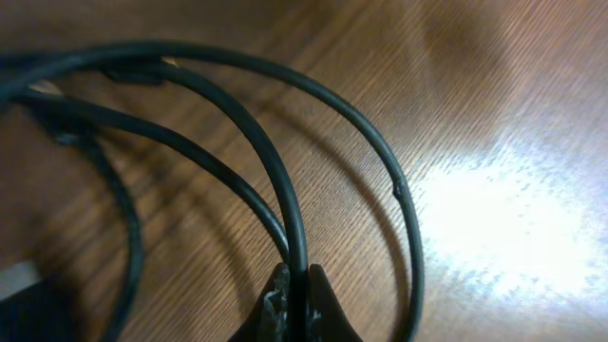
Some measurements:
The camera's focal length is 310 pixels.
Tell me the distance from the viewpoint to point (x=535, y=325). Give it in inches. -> 6.2 inches
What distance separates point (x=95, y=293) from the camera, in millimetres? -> 122 millimetres
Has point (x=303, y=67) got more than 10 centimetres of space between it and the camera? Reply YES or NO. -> YES
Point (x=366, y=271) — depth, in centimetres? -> 14.4 centimetres
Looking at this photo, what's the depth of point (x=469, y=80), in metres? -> 0.171 metres
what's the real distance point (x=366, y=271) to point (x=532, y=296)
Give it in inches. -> 3.7 inches
